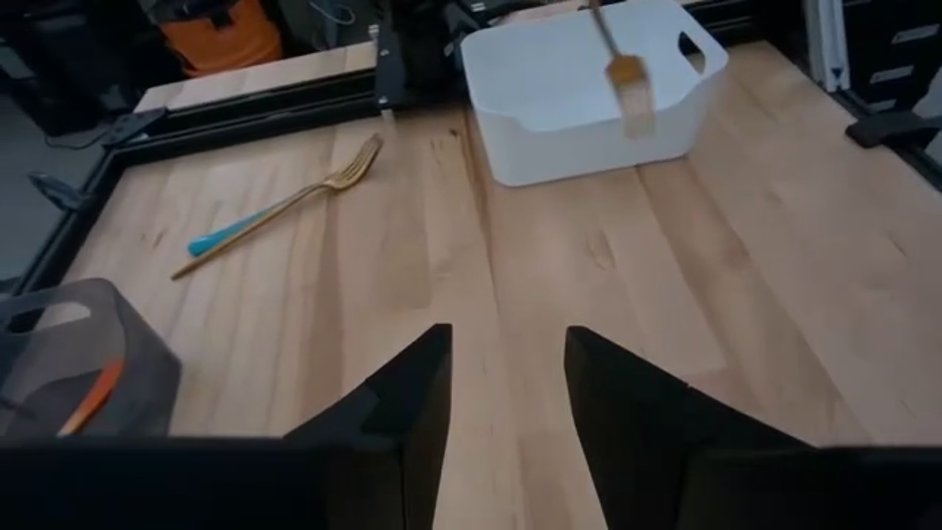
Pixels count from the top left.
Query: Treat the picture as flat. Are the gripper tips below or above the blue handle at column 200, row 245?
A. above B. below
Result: B
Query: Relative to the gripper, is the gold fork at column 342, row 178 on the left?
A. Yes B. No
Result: A
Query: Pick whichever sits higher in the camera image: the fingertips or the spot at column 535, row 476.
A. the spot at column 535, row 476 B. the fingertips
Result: B
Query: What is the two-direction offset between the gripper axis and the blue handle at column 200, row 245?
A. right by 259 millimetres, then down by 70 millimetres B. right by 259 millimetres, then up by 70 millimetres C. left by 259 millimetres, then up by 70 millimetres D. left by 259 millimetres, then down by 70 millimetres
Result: D
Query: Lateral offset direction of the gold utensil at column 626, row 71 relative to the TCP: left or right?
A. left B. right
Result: B
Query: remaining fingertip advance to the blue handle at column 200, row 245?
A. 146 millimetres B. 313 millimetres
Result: B
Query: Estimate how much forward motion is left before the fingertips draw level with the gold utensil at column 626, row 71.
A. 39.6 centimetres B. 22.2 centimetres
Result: A
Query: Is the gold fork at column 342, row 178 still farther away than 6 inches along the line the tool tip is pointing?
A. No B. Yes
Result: B
